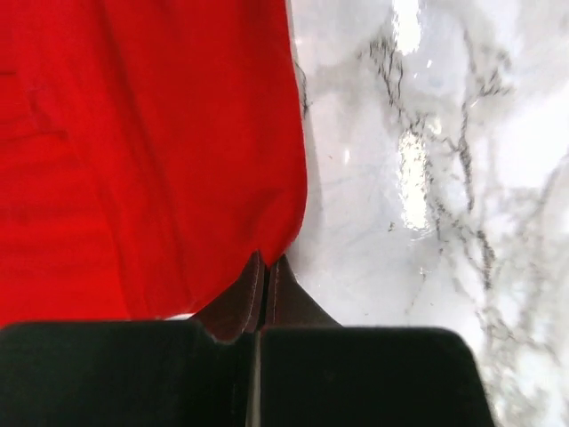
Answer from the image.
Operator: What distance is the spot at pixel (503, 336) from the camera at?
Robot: 17.3 cm
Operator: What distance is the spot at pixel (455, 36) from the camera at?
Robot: 14.1 cm
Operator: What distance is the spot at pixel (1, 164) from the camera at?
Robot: 16.6 cm
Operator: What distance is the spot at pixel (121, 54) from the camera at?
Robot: 14.9 cm
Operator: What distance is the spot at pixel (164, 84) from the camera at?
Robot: 15.1 cm
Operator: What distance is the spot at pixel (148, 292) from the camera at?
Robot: 17.7 cm
